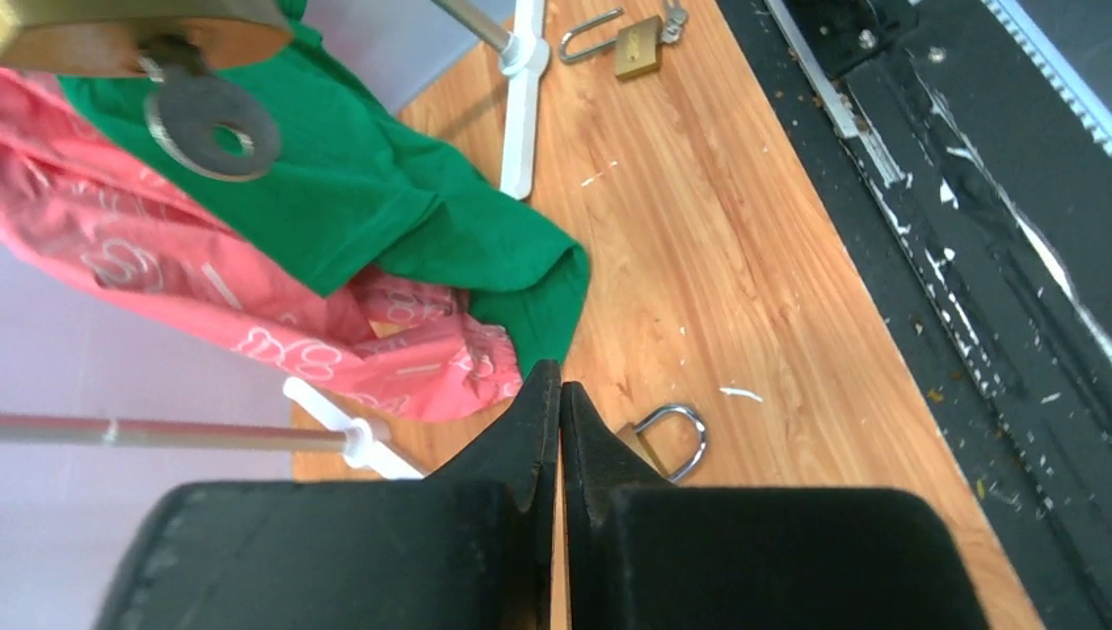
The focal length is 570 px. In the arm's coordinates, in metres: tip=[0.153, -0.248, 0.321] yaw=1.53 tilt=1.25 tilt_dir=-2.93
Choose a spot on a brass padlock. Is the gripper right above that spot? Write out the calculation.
Brass padlock: at (83, 38)
Going straight down, the gripper lands at: (839, 458)
Offset right in the picture ~ 0.002 m
Offset up in the picture ~ 0.030 m
Picture right, in the arm's axes = (cos(yaw), sin(yaw)) = (cos(1.53), sin(1.53)) = (0.041, 0.999)
Picture up, in the arm's axes = (-sin(yaw), cos(yaw)) = (-0.999, 0.041)
Move = offset right * picture right + offset up * picture up = 0.002 * (0.041, 0.999) + 0.030 * (-0.999, 0.041) = (-0.030, 0.003) m
Goal = tip + move = (0.153, -0.248) + (-0.030, 0.003) = (0.123, -0.245) m
Distance to move = sqrt((-0.030)**2 + 0.003**2) = 0.030 m
Lined up (within 0.02 m)? 0.030 >= 0.02, so no
